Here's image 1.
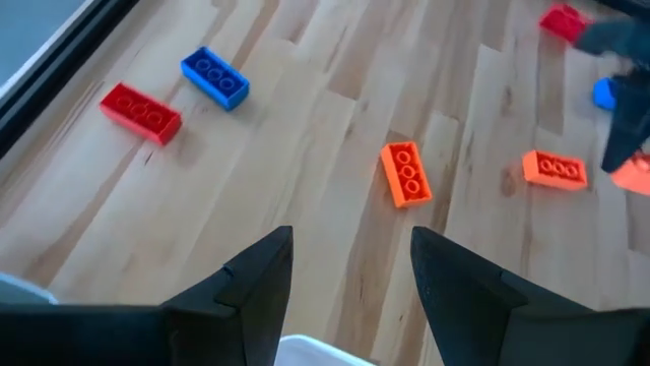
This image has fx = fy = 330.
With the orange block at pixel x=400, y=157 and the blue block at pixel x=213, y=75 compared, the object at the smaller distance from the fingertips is the orange block.
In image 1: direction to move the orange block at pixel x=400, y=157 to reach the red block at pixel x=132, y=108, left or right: left
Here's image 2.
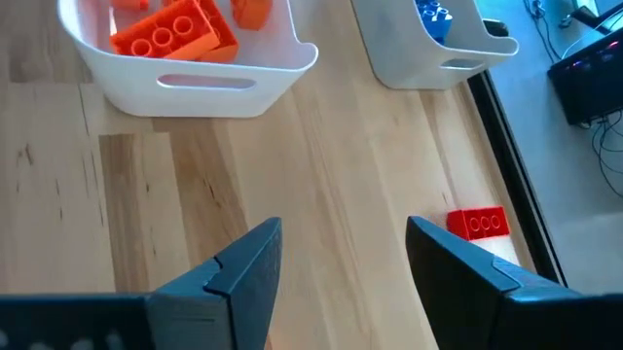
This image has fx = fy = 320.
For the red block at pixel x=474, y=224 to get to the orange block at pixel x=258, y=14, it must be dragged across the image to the left.
